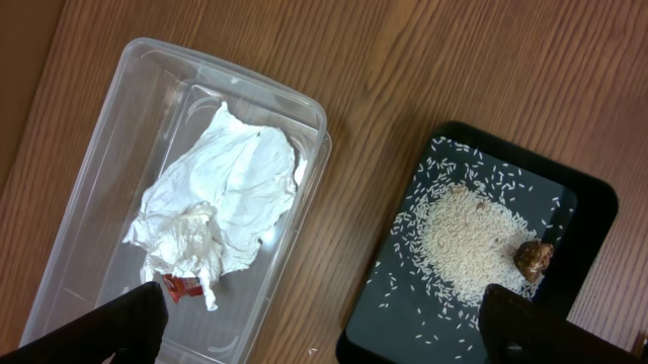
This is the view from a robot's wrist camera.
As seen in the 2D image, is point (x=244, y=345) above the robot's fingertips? no
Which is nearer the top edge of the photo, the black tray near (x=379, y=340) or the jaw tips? the jaw tips
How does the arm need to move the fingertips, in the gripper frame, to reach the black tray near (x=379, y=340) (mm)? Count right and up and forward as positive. (+63, -241, +186)
